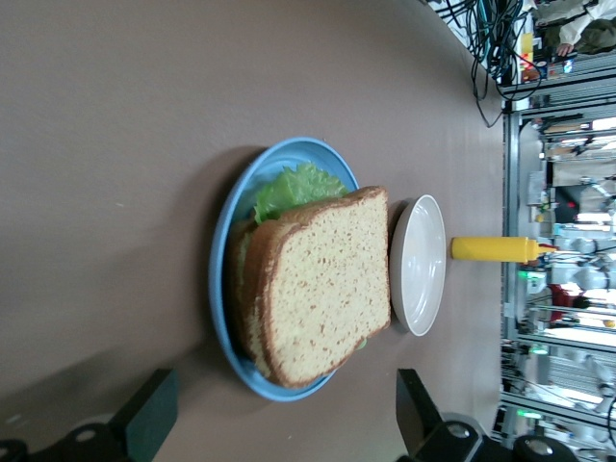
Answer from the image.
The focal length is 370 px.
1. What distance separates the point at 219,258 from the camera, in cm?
21.8 centimetres
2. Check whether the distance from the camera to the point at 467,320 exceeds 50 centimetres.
yep
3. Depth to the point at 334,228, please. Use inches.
9.7 inches
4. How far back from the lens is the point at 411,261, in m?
0.556 metres
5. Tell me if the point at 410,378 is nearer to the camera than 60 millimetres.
nope
